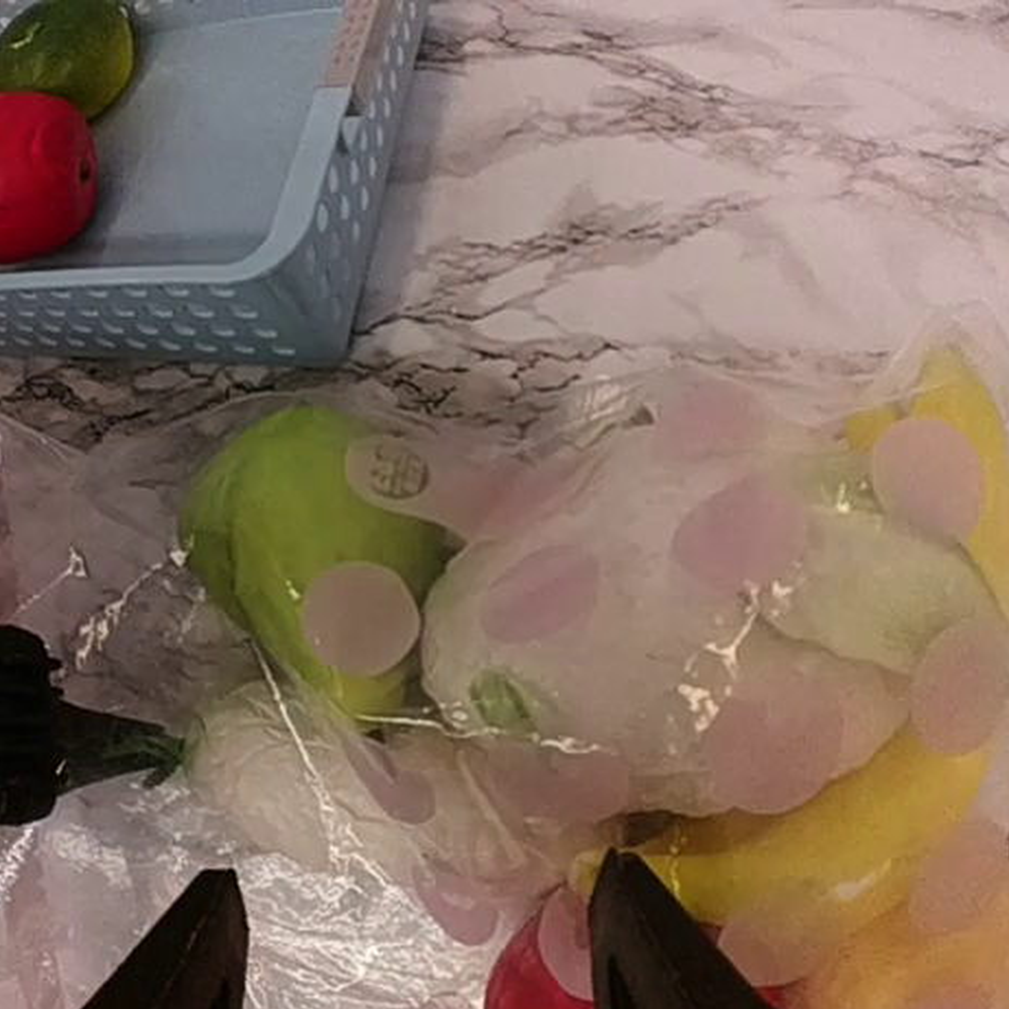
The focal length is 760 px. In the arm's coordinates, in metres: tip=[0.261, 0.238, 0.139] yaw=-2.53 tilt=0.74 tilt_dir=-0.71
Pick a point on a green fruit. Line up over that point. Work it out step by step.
Green fruit: pixel (71, 49)
Spot straight below the gripper: (476, 827)
Offset right in the image ~ -0.174 m
Offset up in the image ~ 0.308 m
Image right, in the arm's axes = (cos(yaw), sin(yaw)) = (cos(-2.53), sin(-2.53)) = (-0.819, -0.574)
Image up, in the arm's axes = (-sin(yaw), cos(yaw)) = (0.574, -0.819)
Move = offset right * image right + offset up * image up = -0.174 * (-0.819, -0.574) + 0.308 * (0.574, -0.819) = (0.319, -0.152) m
Goal = tip + move = (0.261, 0.238) + (0.319, -0.152) = (0.580, 0.086) m
Length of the move = sqrt(0.319**2 + (-0.152)**2) = 0.353 m
Lined up before moving (within 0.02 m)? 0.353 >= 0.02, so no
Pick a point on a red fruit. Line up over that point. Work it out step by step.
Red fruit: pixel (12, 163)
Spot straight below the gripper: (476, 827)
Offset right in the image ~ -0.170 m
Offset up in the image ~ 0.223 m
Image right, in the arm's axes = (cos(yaw), sin(yaw)) = (cos(-2.53), sin(-2.53)) = (-0.819, -0.574)
Image up, in the arm's axes = (-sin(yaw), cos(yaw)) = (0.574, -0.819)
Move = offset right * image right + offset up * image up = -0.170 * (-0.819, -0.574) + 0.223 * (0.574, -0.819) = (0.267, -0.085) m
Goal = tip + move = (0.261, 0.238) + (0.267, -0.085) = (0.528, 0.153) m
Length of the move = sqrt(0.267**2 + (-0.085)**2) = 0.280 m
Lined up before moving (within 0.02 m)? 0.280 >= 0.02, so no
